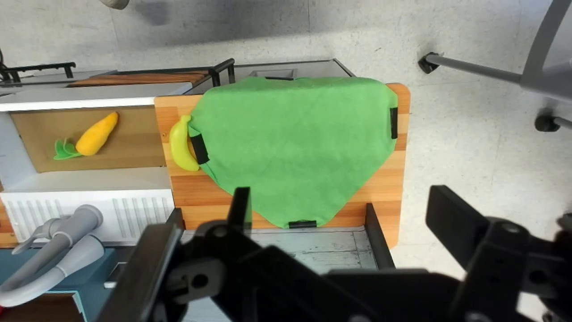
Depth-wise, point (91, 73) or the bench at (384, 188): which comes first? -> The bench at (384, 188).
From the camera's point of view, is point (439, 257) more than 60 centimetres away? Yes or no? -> Yes.
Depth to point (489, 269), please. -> 9 centimetres.
